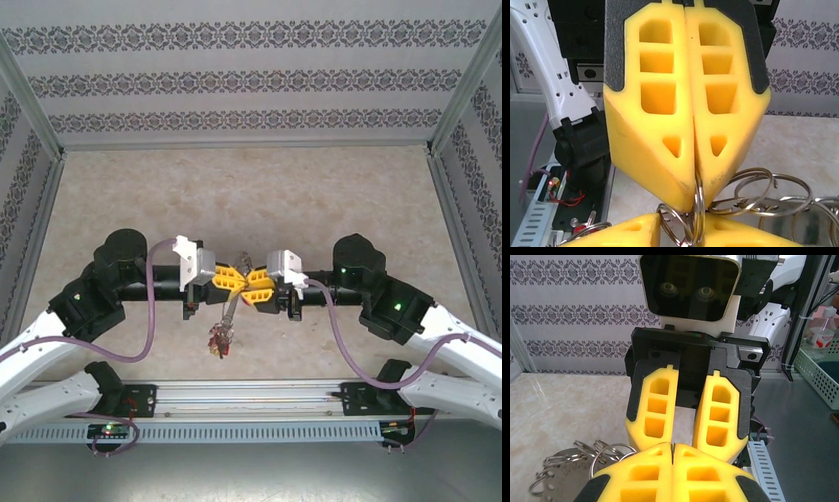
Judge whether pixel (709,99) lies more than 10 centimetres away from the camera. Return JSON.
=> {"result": false}
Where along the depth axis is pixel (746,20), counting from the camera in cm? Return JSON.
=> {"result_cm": 9.4}
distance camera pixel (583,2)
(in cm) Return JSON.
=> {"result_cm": 10.9}
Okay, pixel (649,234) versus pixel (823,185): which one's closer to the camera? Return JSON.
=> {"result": "pixel (649,234)"}
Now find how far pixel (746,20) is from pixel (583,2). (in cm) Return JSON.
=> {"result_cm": 6.4}
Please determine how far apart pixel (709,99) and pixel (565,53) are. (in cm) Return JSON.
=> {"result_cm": 7.8}
